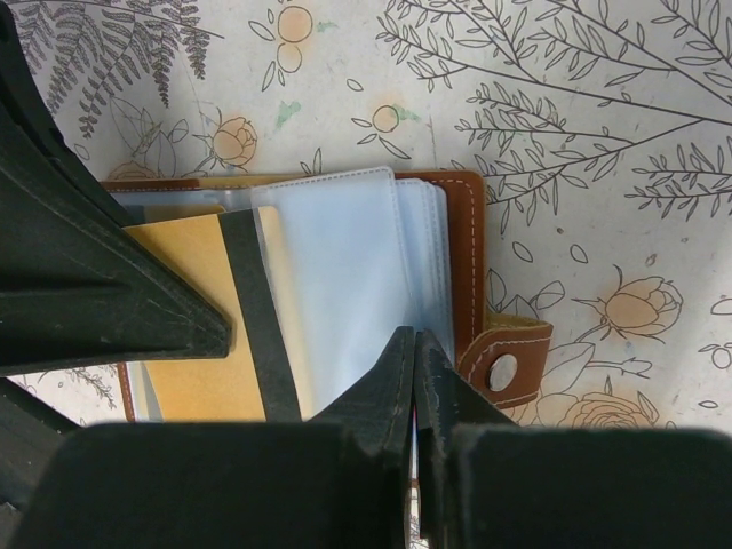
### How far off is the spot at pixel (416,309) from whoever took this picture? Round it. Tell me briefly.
Somewhere near 15 cm.

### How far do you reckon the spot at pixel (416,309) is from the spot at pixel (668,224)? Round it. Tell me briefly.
Estimated: 7 cm.

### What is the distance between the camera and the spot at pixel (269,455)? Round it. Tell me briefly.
Its depth is about 3 cm.

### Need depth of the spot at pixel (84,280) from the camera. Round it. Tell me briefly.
It's 15 cm away.

